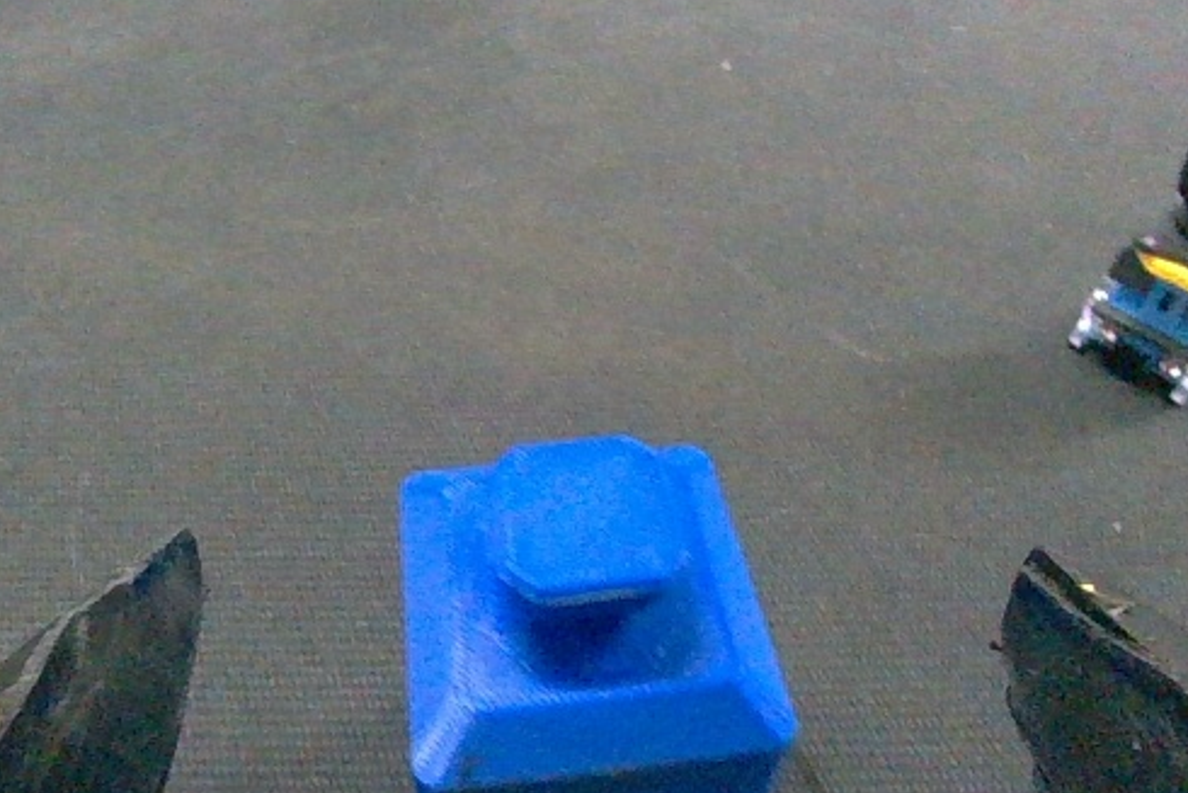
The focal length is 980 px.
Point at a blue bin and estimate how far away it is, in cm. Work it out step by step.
Position in the image: (602, 711)
Edge pixels: (409, 701), (778, 664)
Size in pixels = √((778 − 409)² + (701 − 664)²) = 371 px
Real size ≈ 4.4 cm
Depth = focal length × real size ÷ size in pixels = 980 × 4.4 ÷ 371 = 11.6 cm
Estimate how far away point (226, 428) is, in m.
0.250
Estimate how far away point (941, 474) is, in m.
0.237
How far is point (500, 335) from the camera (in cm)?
27.4
